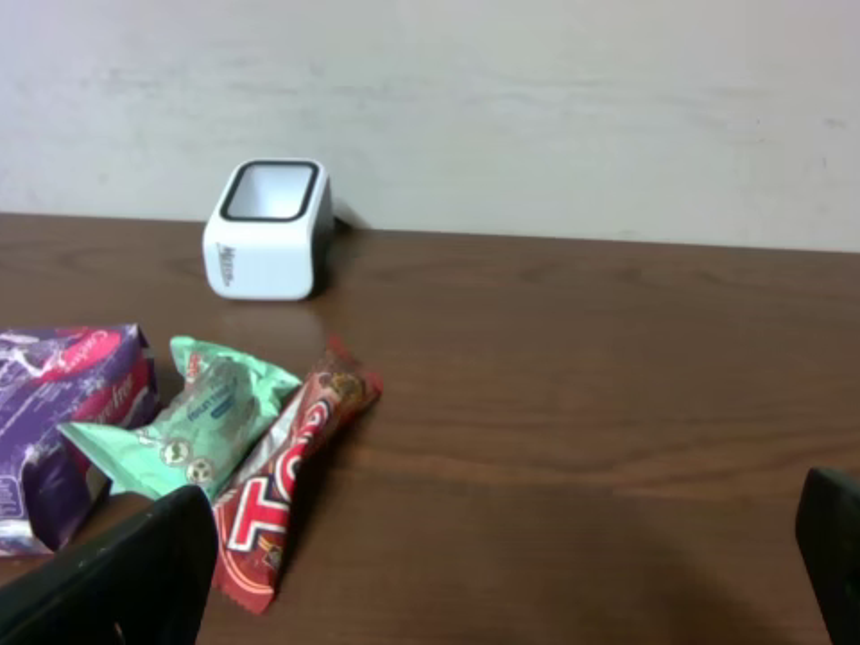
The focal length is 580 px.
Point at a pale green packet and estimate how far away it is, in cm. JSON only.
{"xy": [189, 447], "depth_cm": 28.3}
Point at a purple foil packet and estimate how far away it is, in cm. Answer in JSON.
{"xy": [15, 378], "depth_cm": 29.5}
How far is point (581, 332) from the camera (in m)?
0.456
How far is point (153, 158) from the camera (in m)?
0.598
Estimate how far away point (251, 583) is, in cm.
25.0
